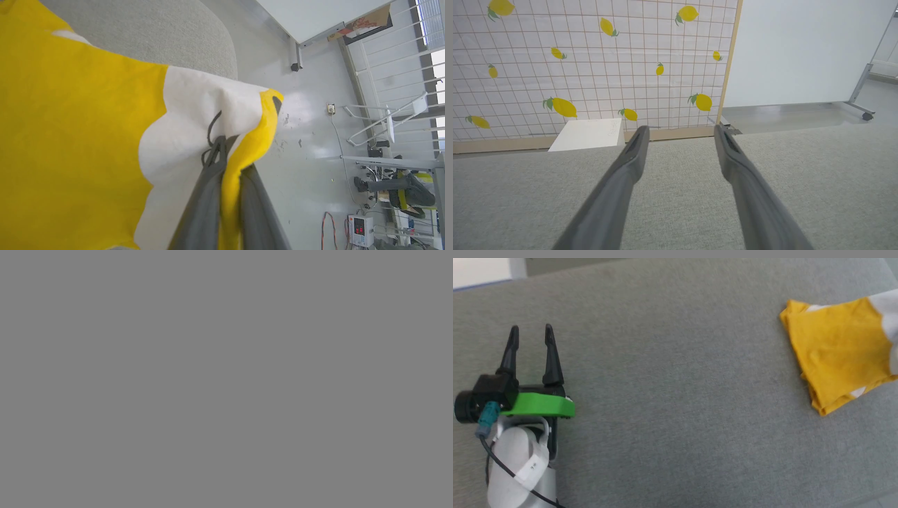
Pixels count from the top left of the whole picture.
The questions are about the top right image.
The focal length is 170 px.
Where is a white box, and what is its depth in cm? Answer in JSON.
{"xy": [587, 135], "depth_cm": 64.2}
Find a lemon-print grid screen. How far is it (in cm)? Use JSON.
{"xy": [592, 62], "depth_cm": 62.5}
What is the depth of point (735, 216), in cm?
16.4
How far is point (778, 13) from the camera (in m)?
0.835
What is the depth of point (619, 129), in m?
0.691
